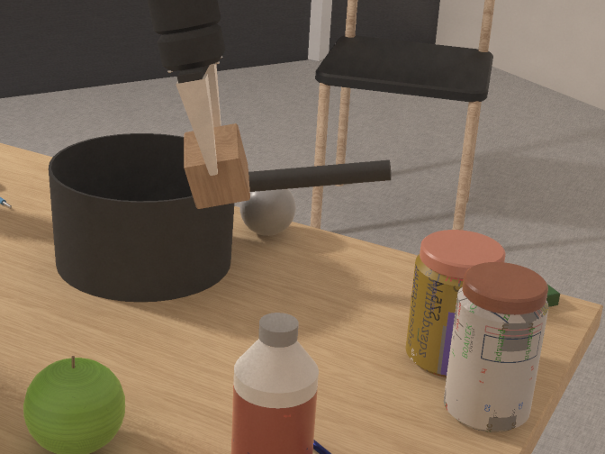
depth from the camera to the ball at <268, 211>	122.1 cm
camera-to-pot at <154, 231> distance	106.4 cm
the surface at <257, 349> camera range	80.4 cm
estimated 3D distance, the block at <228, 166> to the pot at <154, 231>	23.8 cm
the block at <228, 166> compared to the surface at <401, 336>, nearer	the block at <228, 166>
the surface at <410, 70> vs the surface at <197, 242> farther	the surface at <410, 70>
